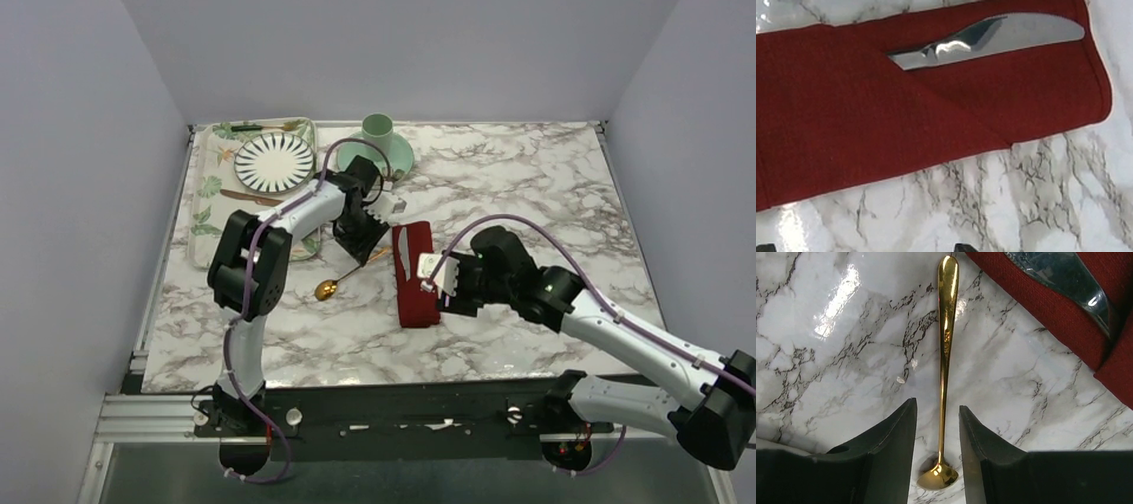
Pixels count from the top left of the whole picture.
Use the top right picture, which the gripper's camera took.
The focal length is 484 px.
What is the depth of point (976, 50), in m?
0.288
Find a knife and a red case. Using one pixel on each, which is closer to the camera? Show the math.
Knife: pixel (991, 35), depth ≈ 29.0 cm
Red case: pixel (819, 116), depth ≈ 24.9 cm
Depths: 24.9 < 29.0
Answer: red case
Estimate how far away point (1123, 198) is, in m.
0.371
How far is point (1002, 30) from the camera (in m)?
0.293
